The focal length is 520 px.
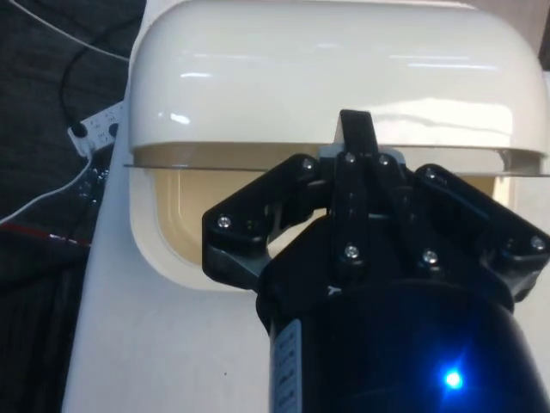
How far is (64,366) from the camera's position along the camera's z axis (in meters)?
1.325

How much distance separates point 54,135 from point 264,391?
106.3 cm

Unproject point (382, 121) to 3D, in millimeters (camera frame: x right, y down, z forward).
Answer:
(70, -62, 347)

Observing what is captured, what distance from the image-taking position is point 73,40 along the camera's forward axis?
139.6 centimetres

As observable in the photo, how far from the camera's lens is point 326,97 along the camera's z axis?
13.78 inches

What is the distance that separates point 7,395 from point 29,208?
480 millimetres

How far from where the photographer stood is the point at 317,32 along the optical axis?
1.199 ft

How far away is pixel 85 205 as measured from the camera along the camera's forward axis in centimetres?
142.0

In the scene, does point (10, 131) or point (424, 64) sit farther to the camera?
point (10, 131)

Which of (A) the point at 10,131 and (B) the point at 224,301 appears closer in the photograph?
(B) the point at 224,301

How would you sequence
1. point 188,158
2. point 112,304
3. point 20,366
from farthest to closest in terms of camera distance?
1. point 20,366
2. point 112,304
3. point 188,158

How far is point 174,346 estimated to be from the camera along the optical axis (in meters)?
0.619

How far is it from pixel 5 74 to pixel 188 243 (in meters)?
1.094

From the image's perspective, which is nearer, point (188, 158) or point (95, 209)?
point (188, 158)

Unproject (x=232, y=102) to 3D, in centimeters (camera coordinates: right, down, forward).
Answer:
(-2.9, -7.5, 34.9)

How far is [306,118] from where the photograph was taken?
0.346m

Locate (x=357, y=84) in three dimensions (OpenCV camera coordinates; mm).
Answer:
(54, -88, 353)

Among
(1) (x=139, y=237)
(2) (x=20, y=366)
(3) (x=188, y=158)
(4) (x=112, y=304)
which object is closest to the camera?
(3) (x=188, y=158)

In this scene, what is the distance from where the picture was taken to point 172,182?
23.34 inches

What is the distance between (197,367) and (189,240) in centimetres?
15.3

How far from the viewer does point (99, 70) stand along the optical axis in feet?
4.597

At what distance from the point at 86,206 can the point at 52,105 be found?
280 mm

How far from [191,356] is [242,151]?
0.355 metres
